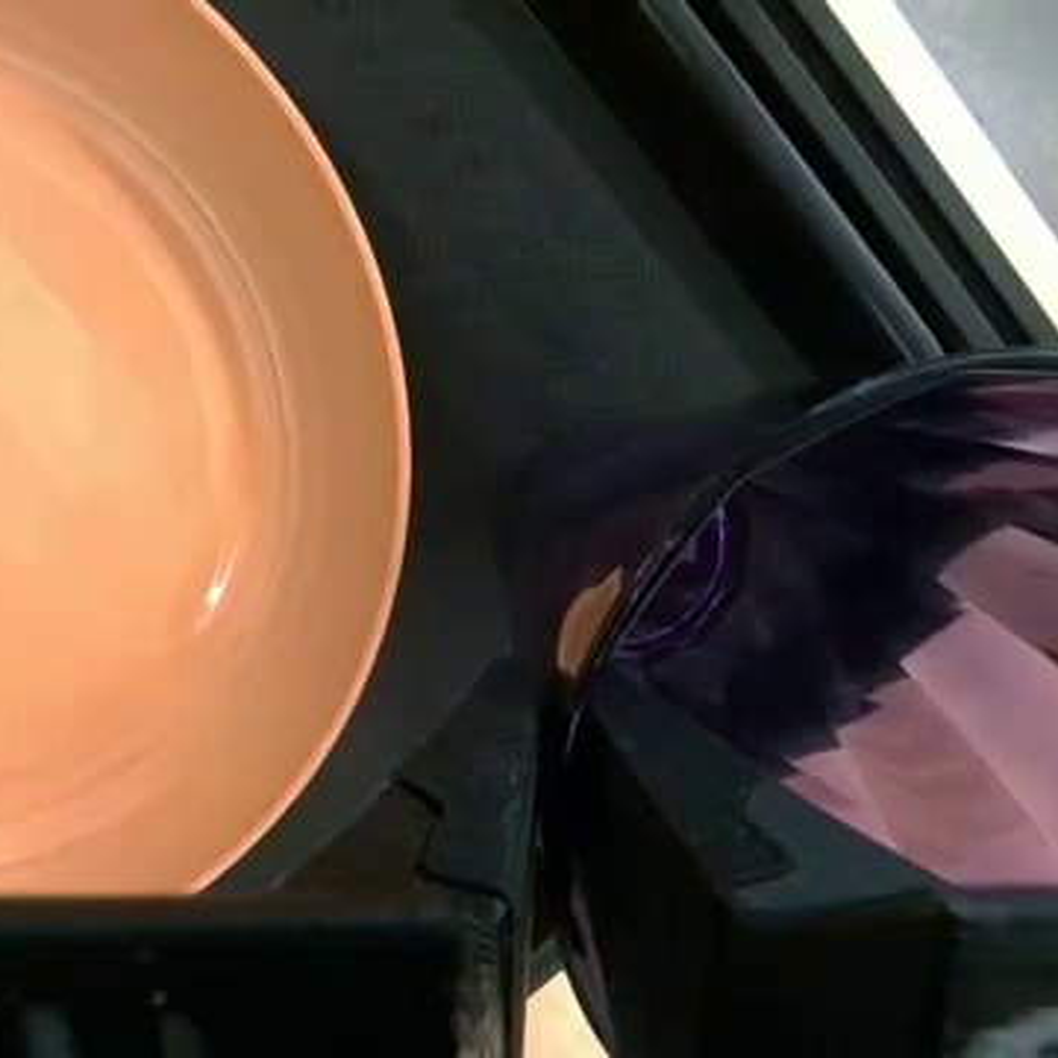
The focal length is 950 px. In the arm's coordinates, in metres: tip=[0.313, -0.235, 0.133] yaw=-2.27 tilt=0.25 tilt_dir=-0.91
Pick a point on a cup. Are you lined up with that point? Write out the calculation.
Cup: pixel (1038, 636)
Spot straight below the gripper: (480, 540)
Gap right in the picture ≈ 0.059 m
Gap up in the picture ≈ 0.006 m, after correcting for the viewing angle (in raw pixels, the point is below the landing spot)
Picture right, in the arm's axes = (cos(yaw), sin(yaw)) = (cos(-2.27), sin(-2.27)) = (-0.644, -0.765)
Picture up, in the arm's axes = (-sin(yaw), cos(yaw)) = (0.765, -0.644)
Move = gap right × picture right + gap up × picture up = 0.059 × (-0.644, -0.765) + 0.006 × (0.765, -0.644) = (-0.033, -0.049) m
New position = tip + move = (0.313, -0.235) + (-0.033, -0.049) = (0.280, -0.284) m
Length of the move = √((-0.033)² + (-0.049)²) = 0.059 m
Lined up (within 0.02 m)? 0.059 ≥ 0.02, so no
